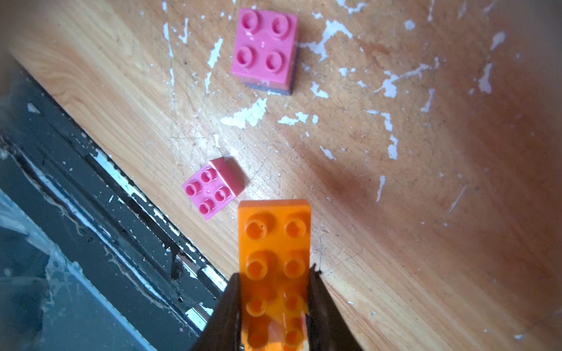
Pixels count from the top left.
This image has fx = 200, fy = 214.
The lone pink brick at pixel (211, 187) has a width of 3.6 centimetres.
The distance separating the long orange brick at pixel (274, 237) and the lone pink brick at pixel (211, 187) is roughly 7.7 centimetres.
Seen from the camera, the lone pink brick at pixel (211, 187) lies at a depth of 14.3 centimetres.
